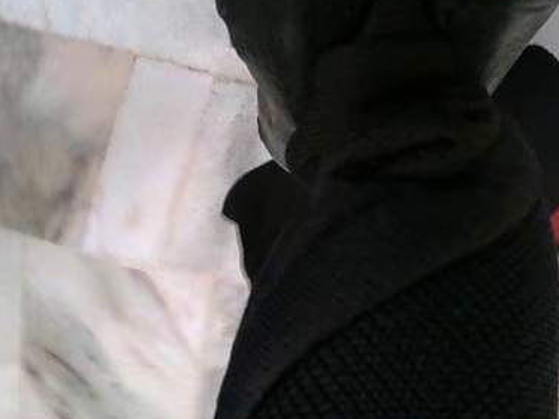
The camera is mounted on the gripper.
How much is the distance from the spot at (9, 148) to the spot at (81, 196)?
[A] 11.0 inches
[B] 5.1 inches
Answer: [B]
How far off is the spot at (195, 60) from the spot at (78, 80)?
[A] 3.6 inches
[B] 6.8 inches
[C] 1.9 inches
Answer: [B]
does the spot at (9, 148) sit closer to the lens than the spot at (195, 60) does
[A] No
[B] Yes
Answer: [A]
